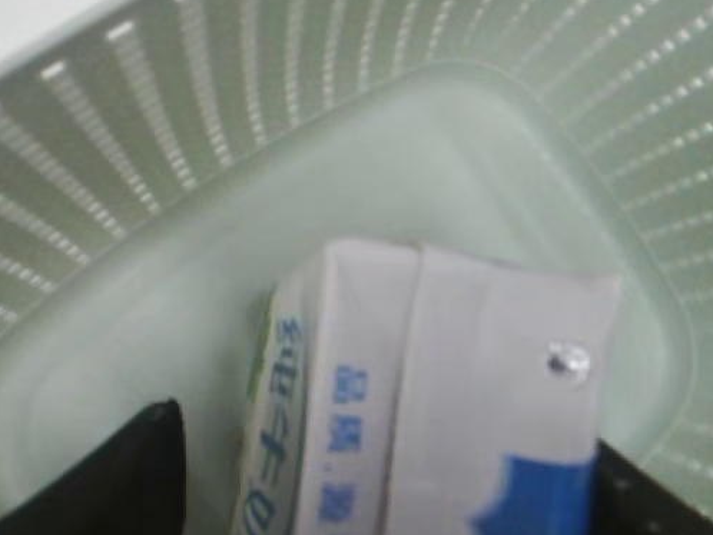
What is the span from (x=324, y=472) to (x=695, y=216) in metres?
0.142

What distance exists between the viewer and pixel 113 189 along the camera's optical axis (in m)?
0.155

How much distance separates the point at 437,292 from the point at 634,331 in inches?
5.57

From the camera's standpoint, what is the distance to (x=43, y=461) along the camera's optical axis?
172mm

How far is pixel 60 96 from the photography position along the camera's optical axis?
0.373ft

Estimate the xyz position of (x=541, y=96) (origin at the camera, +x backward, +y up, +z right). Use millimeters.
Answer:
(-201, 48, 52)

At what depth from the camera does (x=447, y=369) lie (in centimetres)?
8.1

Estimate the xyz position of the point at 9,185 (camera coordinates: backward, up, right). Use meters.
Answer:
(-0.126, 0.015, -0.062)

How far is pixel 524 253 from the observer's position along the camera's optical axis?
0.200 meters

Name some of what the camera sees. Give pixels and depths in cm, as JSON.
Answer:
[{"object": "pale green basket", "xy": [96, 203], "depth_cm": 15.5}, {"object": "milk", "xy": [424, 434], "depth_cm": 8.0}]

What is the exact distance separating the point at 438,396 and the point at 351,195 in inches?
4.63

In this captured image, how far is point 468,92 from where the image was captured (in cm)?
20.2

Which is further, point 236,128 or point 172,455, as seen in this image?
point 236,128

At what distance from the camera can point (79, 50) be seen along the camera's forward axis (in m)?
0.106

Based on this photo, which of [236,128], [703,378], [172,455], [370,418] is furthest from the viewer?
[703,378]

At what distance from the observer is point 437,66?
20.1 cm

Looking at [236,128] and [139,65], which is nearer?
[139,65]

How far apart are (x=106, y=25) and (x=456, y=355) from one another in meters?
0.071
